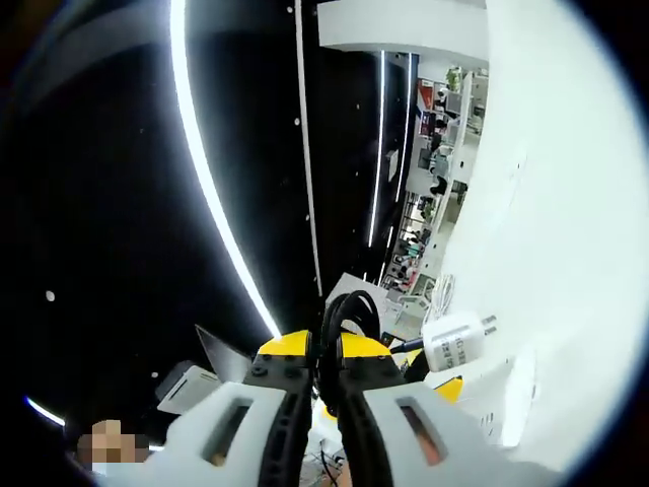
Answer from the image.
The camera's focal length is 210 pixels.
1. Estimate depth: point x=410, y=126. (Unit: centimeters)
492 centimeters.
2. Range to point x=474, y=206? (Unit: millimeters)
631 millimeters.
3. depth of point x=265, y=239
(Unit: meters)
3.22 meters.
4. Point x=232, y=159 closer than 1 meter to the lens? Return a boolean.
False
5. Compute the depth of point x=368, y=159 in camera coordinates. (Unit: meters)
4.65 meters.
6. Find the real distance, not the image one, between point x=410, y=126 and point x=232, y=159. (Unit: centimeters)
490 centimeters.
